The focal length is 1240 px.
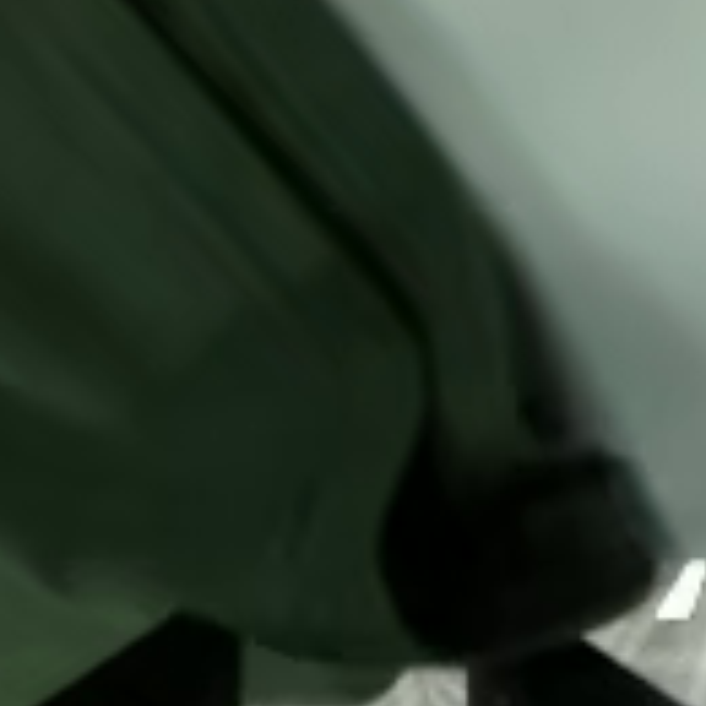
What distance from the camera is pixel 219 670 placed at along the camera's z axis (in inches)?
6.46

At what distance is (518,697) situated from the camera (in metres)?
0.16

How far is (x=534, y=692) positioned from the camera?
0.15 metres

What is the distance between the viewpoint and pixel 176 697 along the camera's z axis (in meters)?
0.14
